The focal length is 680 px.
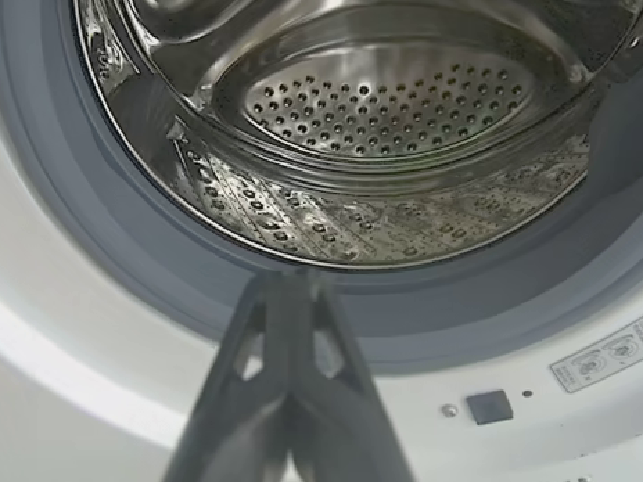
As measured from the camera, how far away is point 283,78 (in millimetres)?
725

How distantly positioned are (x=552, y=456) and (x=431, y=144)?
16.72 inches

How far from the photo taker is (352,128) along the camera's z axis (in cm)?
75.0

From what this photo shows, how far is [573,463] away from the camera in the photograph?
39.5cm

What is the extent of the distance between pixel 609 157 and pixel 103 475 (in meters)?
0.369

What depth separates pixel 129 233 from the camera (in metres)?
0.366

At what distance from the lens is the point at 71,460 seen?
1.455 ft

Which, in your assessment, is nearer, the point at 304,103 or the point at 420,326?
the point at 420,326

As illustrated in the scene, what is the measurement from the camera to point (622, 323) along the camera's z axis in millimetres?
363

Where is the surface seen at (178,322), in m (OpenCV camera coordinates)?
(-0.083, 0.047, 0.391)

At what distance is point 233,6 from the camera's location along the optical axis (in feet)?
2.254

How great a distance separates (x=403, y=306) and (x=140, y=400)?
0.576 ft

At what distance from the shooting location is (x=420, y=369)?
15.41 inches

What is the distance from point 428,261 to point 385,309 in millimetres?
44

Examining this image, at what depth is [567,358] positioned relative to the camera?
1.247ft

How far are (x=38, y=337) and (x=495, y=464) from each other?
28.5cm

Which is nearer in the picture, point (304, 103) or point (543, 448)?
point (543, 448)

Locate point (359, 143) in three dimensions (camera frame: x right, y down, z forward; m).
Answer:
(0.041, -0.108, 0.763)

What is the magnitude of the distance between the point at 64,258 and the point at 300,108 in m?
0.415

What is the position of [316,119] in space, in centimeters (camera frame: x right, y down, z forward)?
(-0.6, -13.2, 74.8)
